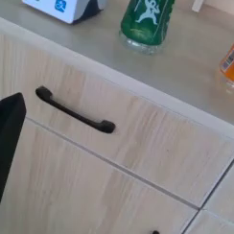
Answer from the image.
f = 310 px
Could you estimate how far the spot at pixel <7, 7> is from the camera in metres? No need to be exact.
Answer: About 0.44 meters from the camera.
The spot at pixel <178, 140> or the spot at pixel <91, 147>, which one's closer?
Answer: It looks like the spot at pixel <178, 140> is nearer.
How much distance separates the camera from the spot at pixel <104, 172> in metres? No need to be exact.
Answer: I'd estimate 0.49 meters.
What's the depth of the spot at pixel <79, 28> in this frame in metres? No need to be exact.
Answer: 0.44 meters from the camera.
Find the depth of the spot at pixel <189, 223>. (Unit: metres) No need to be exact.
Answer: The depth is 0.48 meters.
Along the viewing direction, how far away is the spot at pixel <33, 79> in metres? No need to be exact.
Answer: I'd estimate 0.45 meters.
